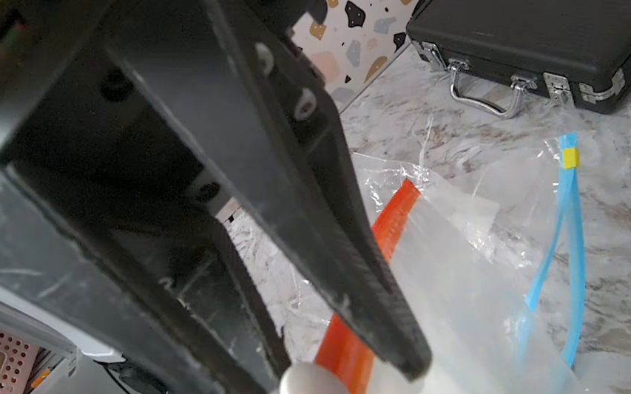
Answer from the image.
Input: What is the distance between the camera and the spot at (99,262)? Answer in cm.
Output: approximately 10.2 cm
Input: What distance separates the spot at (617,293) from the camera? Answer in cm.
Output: approximately 38.4 cm
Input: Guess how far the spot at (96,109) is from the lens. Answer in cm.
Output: approximately 11.0 cm
